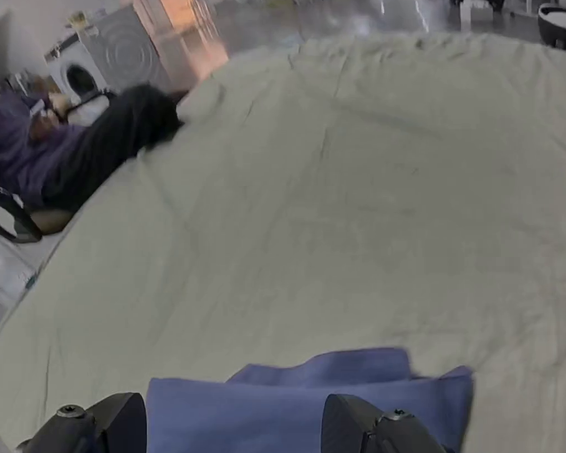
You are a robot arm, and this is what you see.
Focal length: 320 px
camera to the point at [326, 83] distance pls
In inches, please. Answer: Around 24.5 in
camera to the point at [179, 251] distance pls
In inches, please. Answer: Around 14.9 in
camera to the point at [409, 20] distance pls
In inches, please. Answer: Around 104.5 in
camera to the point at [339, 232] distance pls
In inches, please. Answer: Around 13.5 in
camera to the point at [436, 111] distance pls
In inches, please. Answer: Around 18.4 in
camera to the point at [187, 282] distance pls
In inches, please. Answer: Around 13.4 in
